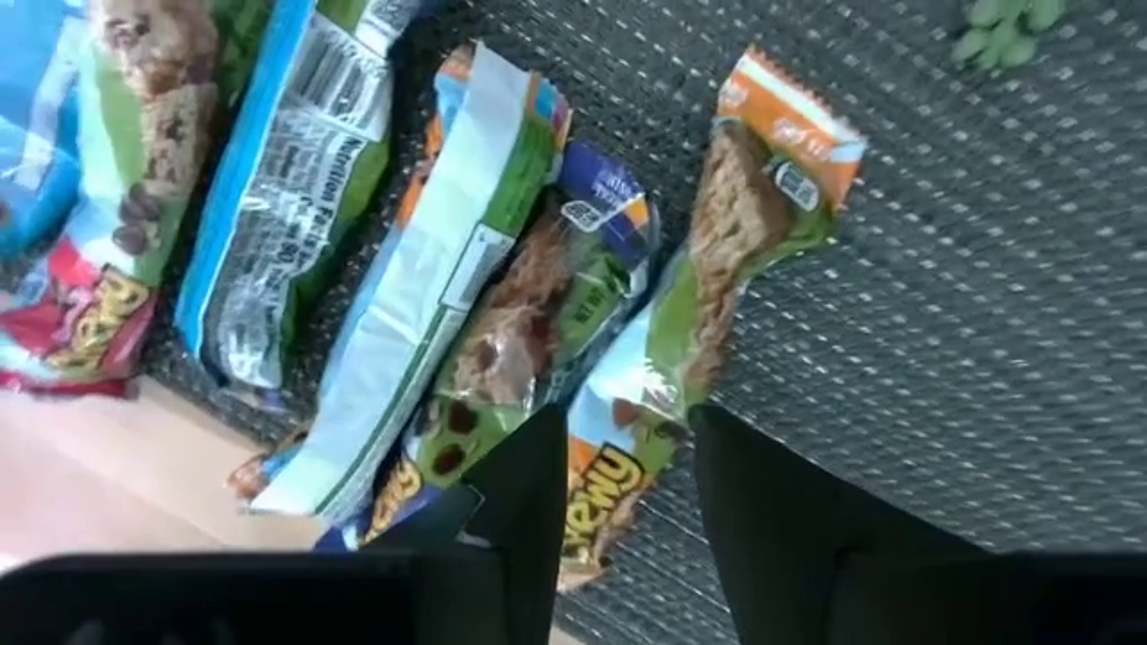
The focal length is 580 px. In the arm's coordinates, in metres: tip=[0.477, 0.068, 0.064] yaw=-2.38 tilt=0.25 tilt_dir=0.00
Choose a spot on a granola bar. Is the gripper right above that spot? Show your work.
Granola bar: pixel (619, 470)
Spot straight below the gripper: (641, 395)
Gap right in the picture ≈ -0.004 m
Gap up in the picture ≈ -0.019 m
Picture right, in the arm's axes = (cos(yaw), sin(yaw)) = (cos(-2.38), sin(-2.38)) = (-0.724, -0.690)
Picture up, in the arm's axes = (-sin(yaw), cos(yaw)) = (0.690, -0.724)
Move = gap right × picture right + gap up × picture up = -0.004 × (-0.724, -0.690) + (-0.019) × (0.690, -0.724) = (-0.010, 0.017) m
Target = tip + move = (0.477, 0.068) + (-0.010, 0.017) = (0.467, 0.085) m
Distance to move = √((-0.010)² + 0.017²) = 0.01972 m
Lined up (within 0.02 m)? 0.01972 < 0.02, so yes
